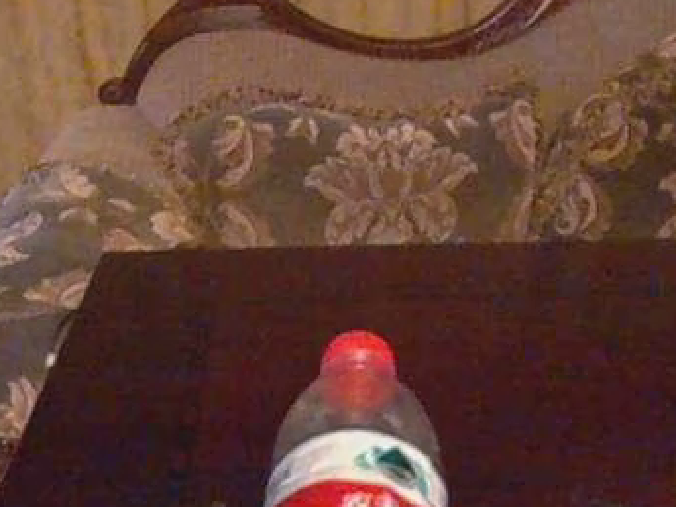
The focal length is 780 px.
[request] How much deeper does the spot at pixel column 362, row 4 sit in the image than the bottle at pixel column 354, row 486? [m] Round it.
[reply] 1.89m
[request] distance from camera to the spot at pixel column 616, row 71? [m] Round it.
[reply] 1.54m
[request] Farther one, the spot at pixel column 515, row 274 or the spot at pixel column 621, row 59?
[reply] The spot at pixel column 621, row 59
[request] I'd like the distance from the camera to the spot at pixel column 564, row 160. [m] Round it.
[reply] 1.47m
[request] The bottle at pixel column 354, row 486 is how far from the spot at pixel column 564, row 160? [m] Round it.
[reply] 1.33m
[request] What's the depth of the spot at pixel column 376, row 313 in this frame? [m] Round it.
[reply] 0.45m
